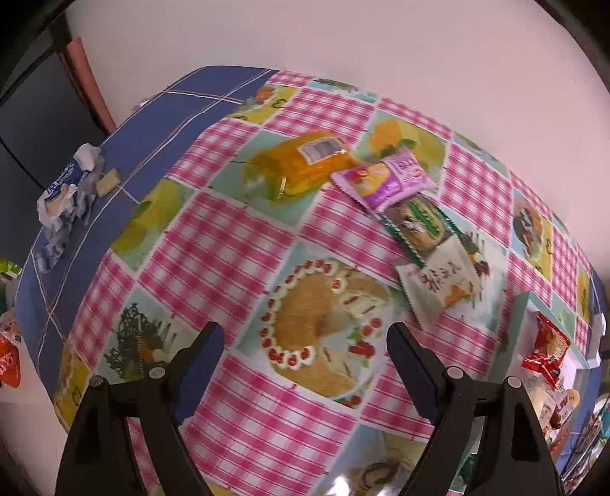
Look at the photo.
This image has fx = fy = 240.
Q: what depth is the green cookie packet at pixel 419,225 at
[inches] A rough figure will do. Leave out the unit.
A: 8
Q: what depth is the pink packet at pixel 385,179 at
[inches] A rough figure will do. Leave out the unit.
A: 8
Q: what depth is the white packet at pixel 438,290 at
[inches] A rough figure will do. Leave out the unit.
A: 7
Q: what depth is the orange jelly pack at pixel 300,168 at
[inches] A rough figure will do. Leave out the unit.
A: 8
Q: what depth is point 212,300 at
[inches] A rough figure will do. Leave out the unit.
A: 7
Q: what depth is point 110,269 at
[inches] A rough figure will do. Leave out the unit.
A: 8
